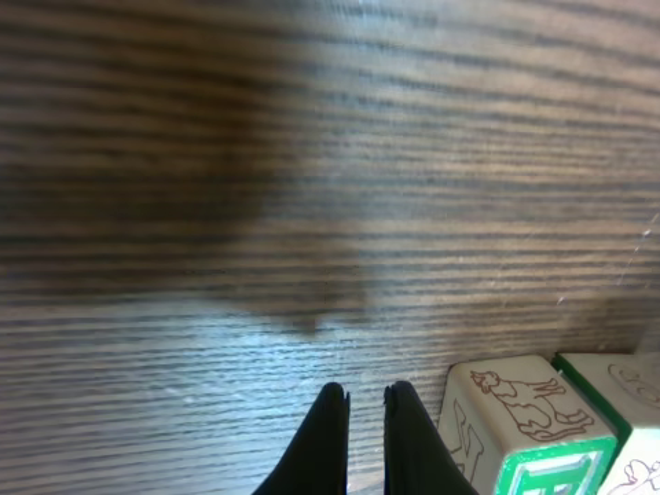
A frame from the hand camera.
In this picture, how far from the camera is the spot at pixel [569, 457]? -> 9.7 cm
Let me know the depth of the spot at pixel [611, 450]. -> 9.9 cm
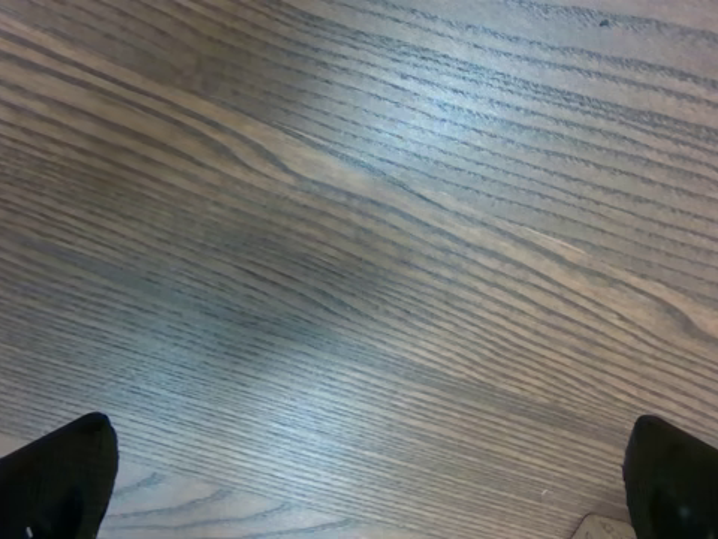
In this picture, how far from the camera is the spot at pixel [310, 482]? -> 23.0 cm
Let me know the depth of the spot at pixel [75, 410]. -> 20.6 cm
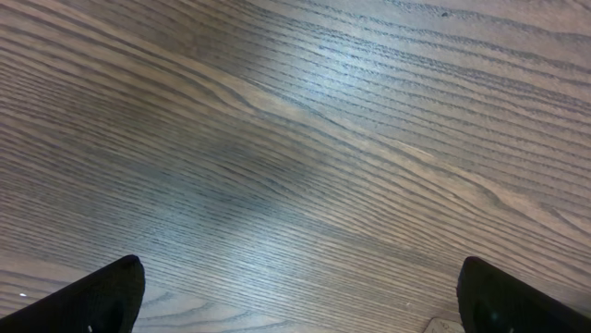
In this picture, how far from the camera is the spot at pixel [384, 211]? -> 21.8 cm
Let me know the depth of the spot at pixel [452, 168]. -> 21.4 cm
